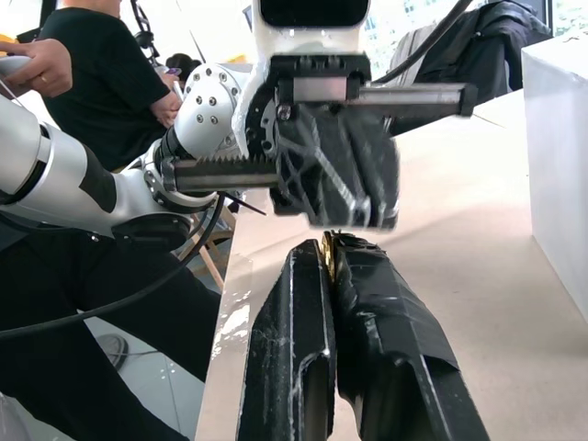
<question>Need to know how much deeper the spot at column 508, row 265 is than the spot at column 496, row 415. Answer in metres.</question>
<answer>roughly 0.077 meters</answer>
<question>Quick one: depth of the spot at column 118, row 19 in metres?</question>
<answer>roughly 0.895 meters</answer>
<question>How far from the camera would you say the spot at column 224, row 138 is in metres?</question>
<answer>roughly 0.263 meters</answer>
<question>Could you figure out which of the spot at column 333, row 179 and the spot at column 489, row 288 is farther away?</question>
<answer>the spot at column 489, row 288</answer>
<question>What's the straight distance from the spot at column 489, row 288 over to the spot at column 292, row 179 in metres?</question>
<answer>roughly 0.206 meters</answer>
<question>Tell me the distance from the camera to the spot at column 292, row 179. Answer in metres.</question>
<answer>roughly 0.108 meters</answer>
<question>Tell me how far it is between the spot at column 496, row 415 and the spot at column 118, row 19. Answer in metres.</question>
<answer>roughly 1.076 meters</answer>
